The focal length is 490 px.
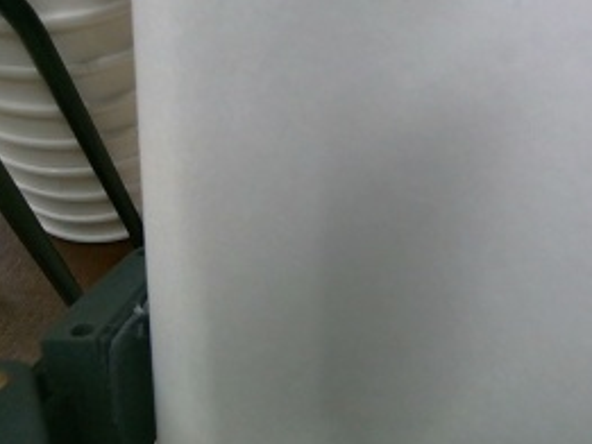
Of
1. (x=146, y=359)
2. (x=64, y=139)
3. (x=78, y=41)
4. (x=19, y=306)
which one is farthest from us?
(x=19, y=306)

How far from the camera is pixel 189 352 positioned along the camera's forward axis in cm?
6.2

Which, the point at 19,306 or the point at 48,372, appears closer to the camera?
the point at 48,372

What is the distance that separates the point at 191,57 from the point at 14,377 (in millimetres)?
46

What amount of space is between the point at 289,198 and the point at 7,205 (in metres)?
0.10

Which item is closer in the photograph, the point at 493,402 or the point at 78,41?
the point at 493,402

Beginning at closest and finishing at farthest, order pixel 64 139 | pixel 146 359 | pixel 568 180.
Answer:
1. pixel 568 180
2. pixel 146 359
3. pixel 64 139

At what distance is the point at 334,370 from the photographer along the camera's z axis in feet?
0.18

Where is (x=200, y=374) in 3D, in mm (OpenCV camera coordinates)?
(-12, 19, 62)

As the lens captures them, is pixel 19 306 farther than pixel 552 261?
Yes

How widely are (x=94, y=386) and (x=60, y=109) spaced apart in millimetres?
102

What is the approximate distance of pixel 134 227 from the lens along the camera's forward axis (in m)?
0.20

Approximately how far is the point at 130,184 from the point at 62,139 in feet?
0.10

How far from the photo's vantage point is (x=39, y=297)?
19.2cm

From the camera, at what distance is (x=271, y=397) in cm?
5.8

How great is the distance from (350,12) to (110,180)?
13.9cm

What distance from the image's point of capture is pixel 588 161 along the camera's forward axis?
1.97 inches

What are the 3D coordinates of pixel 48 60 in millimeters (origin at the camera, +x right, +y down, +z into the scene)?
(-62, -41, 130)

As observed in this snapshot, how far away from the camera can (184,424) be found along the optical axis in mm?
65

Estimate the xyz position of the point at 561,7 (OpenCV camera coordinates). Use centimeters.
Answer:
(2.6, -2.1, 4.7)

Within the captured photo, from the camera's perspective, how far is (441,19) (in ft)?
0.16

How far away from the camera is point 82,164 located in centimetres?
16.9
